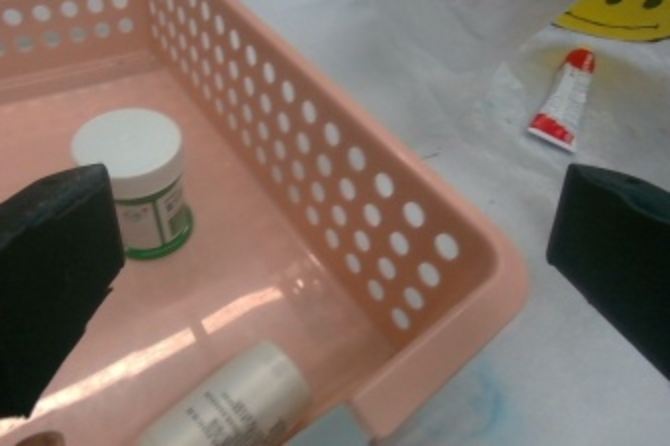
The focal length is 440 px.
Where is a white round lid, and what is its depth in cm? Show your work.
Location: (129, 139)
Opposite edges: (73, 153), (183, 153)
Size in pixels = 183 - 73 = 110 px
Physical size ~ 3.9 cm
Distance = focal length * physical size / size in pixels = 440 * 3.9 / 110 = 15.6 cm
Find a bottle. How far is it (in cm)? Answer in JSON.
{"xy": [245, 407], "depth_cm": 13.2}
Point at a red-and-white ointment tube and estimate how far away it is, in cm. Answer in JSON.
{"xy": [553, 127], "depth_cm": 29.0}
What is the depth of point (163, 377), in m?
0.164
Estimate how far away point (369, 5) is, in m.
0.375
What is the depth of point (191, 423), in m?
0.128
